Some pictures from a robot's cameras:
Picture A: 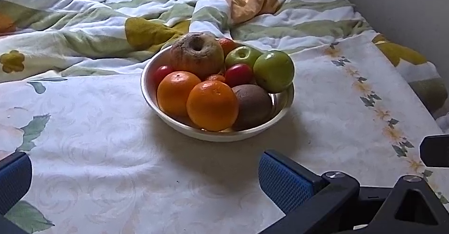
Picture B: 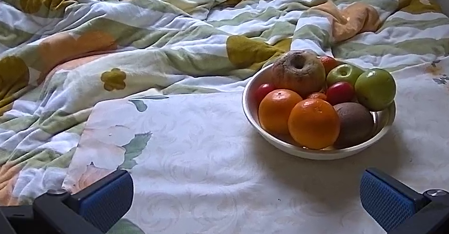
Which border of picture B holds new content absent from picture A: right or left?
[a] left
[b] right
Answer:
[a] left
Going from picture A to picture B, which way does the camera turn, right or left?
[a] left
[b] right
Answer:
[a] left
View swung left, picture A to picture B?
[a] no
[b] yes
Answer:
[b] yes
